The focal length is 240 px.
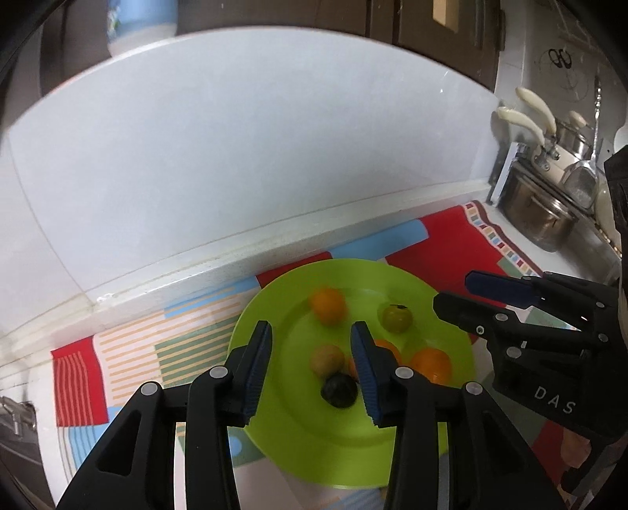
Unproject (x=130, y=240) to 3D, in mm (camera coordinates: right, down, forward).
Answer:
(-159, -23, 168)

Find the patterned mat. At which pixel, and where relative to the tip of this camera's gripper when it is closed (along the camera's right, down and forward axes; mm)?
(129, 353), offset (-183, 54, 50)

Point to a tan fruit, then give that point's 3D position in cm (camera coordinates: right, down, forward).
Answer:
(327,360), at (1.2, 7.2, 17.4)

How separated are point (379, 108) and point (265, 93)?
0.390ft

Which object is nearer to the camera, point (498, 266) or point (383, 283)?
point (383, 283)

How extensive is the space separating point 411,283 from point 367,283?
0.048m

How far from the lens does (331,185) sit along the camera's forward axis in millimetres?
241

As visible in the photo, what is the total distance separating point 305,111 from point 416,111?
143 mm

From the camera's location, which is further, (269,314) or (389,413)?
(269,314)

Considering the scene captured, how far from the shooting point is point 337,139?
0.676ft

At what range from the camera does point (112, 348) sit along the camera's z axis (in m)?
0.177

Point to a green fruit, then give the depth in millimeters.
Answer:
(395, 317), 203 millimeters

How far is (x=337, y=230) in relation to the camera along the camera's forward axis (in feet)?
0.881

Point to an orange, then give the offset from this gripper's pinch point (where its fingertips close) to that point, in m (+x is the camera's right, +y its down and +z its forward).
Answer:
[328,305], offset (0.016, 0.000, 0.082)

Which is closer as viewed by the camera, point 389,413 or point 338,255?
point 389,413

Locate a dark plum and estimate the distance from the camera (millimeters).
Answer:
(339, 391), 158 millimeters

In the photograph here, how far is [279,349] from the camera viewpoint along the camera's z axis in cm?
19.9

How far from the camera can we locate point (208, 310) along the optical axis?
219mm

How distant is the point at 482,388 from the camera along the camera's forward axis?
0.199 ft

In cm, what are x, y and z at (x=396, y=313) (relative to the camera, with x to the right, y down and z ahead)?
(7.6, 4.2, 20.4)

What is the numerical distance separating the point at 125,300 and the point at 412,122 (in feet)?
1.202

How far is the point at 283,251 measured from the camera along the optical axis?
0.249 m

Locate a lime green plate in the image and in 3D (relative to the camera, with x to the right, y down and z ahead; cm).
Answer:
(298, 427), at (-1.0, 12.0, 15.0)
